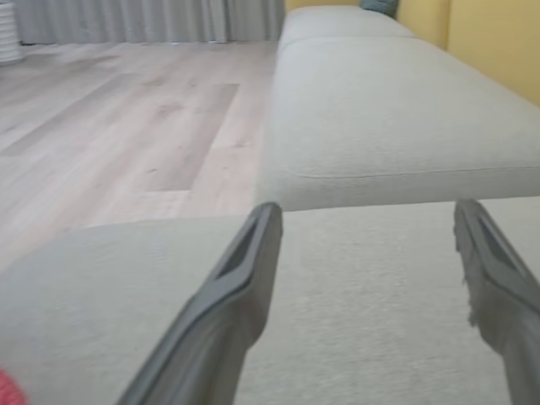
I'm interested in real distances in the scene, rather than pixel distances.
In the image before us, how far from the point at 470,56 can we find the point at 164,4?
2.97 m

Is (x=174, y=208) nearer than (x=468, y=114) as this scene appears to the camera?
No

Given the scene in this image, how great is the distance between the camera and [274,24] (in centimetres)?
361.4

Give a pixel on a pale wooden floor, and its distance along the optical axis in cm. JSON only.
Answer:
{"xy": [61, 121], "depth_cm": 199.7}

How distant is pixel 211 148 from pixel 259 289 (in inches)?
62.18

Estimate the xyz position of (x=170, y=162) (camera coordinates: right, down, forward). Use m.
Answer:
(-0.324, -0.137, 1.558)

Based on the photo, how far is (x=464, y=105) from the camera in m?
0.76

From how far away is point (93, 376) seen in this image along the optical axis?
0.998ft

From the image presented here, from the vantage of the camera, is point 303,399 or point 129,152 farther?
point 129,152

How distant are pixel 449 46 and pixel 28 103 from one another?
76.01 inches

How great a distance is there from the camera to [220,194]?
1.33 meters

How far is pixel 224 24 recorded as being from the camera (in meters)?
3.59

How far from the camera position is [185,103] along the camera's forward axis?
2161 millimetres

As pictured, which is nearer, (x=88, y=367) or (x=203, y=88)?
(x=88, y=367)

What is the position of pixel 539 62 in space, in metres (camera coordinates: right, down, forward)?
(0.593, -0.313, 0.856)

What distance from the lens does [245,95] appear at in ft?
7.36

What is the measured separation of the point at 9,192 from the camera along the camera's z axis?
143.5 centimetres

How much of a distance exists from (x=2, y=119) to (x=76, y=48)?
171.0cm
